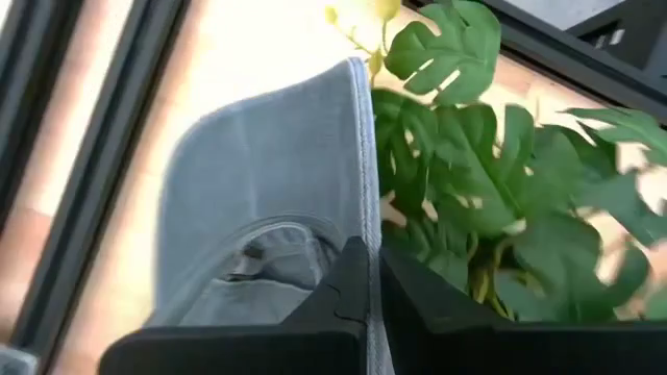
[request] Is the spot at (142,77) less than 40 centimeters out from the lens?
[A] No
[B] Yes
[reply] B
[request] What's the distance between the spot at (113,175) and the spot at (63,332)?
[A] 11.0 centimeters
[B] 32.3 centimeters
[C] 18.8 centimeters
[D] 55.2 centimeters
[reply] A
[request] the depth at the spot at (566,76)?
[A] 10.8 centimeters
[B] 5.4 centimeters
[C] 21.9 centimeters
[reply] C
